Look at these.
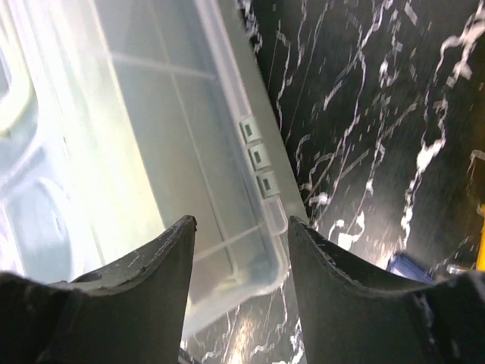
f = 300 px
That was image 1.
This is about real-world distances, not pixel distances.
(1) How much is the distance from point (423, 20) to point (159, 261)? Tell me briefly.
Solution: Point (423, 20) and point (159, 261) sit about 27.6 cm from each other.
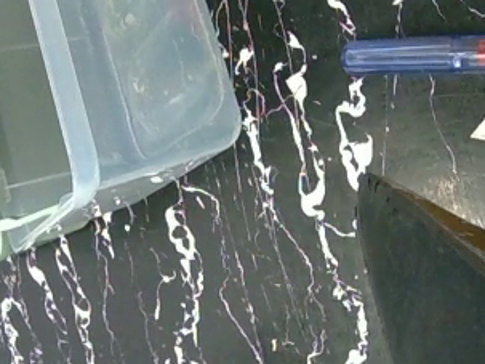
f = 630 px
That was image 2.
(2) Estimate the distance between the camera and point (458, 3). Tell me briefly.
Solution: The z-distance from the camera to point (458, 3) is 34.3 cm.
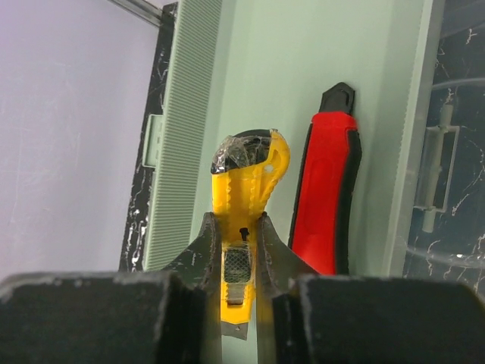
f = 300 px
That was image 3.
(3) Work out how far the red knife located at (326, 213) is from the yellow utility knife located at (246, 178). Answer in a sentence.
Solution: distance from the red knife located at (326, 213) to the yellow utility knife located at (246, 178) is roughly 6.4 cm
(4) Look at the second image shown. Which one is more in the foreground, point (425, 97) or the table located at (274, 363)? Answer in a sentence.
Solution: Measured from the camera, the closer of point (425, 97) and the table located at (274, 363) is point (425, 97).
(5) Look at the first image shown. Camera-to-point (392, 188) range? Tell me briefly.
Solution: The range from the camera to point (392, 188) is 26.7 cm.
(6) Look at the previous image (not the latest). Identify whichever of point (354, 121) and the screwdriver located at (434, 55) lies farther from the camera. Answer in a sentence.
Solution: Of the two, point (354, 121) and the screwdriver located at (434, 55), the farther is point (354, 121).
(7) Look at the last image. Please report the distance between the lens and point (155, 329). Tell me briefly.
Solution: Point (155, 329) sits 3.7 cm from the camera.
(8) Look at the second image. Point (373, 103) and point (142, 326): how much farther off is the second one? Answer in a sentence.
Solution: The difference in camera distance, point (142, 326) minus point (373, 103), is 16.0 cm.
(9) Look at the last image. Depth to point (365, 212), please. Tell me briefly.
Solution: Point (365, 212) lies at roughly 17.3 cm from the camera.
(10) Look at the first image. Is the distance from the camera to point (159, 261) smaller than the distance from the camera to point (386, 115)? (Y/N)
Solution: Y
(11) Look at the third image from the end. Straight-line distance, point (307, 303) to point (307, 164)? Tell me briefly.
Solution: Point (307, 303) and point (307, 164) sit about 21.1 cm from each other.
